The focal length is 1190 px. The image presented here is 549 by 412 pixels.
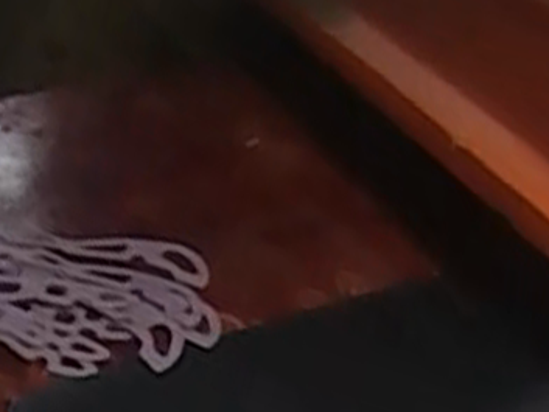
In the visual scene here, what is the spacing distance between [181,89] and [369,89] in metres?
0.370

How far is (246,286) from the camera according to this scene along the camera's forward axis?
2.841ft

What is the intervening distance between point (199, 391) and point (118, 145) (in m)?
0.340

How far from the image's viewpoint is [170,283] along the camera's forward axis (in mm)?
792

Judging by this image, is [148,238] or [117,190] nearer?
[148,238]

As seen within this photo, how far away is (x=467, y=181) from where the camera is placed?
0.727 metres

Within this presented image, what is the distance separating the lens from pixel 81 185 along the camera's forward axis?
3.279 ft

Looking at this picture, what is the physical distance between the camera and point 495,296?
2.380 ft

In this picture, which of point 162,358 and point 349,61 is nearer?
point 162,358

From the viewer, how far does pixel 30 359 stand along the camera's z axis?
73.5 cm

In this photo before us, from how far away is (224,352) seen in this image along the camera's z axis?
0.741 metres

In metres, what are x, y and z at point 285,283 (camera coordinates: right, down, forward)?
(0.008, 0.054, 0.827)

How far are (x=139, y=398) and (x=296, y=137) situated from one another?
31.2cm

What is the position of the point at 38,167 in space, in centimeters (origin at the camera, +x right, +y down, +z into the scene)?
(-19.9, -3.2, 102.2)

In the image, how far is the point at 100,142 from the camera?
101.6 cm

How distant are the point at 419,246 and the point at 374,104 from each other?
10.3 cm

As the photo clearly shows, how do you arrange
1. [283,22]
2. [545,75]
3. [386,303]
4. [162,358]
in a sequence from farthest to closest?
[283,22]
[386,303]
[162,358]
[545,75]

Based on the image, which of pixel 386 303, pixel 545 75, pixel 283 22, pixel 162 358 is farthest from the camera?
pixel 283 22

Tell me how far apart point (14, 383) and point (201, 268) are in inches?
6.05

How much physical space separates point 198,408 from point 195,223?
231 millimetres

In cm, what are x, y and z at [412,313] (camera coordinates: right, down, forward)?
(9.3, 7.2, 79.5)

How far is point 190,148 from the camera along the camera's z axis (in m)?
0.943

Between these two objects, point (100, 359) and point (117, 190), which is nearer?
point (100, 359)
